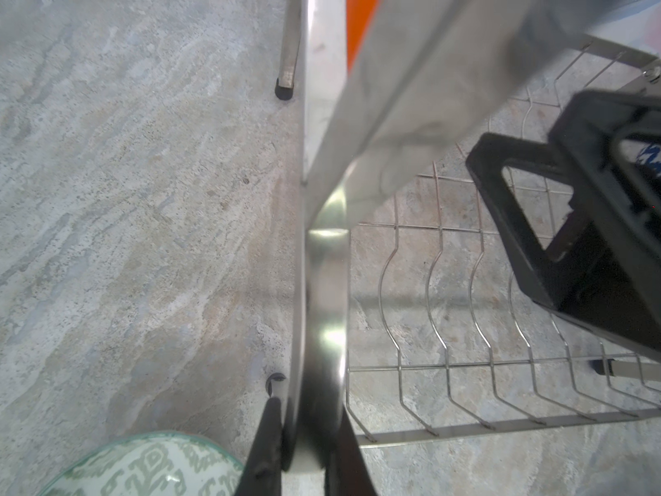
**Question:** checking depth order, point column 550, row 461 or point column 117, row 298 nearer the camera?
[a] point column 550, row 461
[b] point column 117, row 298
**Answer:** [b]

